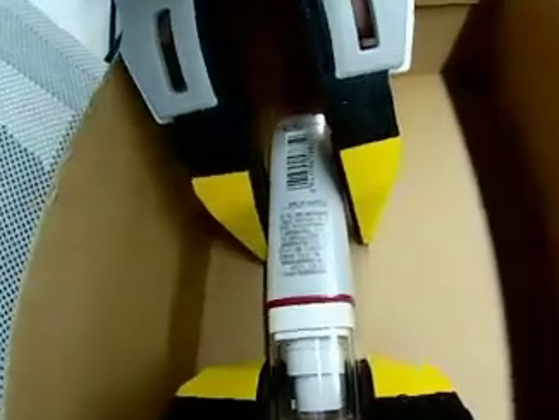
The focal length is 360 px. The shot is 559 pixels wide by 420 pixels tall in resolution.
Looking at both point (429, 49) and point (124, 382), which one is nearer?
point (124, 382)

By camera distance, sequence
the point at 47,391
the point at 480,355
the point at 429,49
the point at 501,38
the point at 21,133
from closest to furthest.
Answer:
the point at 47,391 → the point at 480,355 → the point at 501,38 → the point at 429,49 → the point at 21,133

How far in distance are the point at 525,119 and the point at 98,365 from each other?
177 mm

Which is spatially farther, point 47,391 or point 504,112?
point 504,112

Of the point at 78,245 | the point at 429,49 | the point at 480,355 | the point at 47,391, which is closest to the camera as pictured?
the point at 47,391

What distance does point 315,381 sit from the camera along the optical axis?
0.348ft

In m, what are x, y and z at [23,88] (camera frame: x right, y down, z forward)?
(-0.180, -0.081, 0.195)

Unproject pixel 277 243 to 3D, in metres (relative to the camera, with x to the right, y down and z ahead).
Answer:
(-0.001, 0.012, 0.128)

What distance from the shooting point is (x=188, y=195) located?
149 mm

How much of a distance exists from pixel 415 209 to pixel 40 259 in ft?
0.447

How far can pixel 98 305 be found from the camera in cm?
9.1

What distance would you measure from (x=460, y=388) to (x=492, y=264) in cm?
5.1

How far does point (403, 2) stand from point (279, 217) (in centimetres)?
8.4

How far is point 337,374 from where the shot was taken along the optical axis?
4.20 inches

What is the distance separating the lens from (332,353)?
0.355ft

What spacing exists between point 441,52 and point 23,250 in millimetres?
271

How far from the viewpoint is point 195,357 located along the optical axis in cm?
13.7

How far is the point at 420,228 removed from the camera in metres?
0.140

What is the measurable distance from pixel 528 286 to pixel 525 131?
64mm

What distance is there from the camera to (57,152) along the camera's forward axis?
21.6cm

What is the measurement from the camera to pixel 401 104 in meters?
0.176

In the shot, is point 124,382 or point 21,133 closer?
point 124,382

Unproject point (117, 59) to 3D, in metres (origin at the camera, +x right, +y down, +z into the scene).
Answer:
(-0.054, -0.048, 0.103)
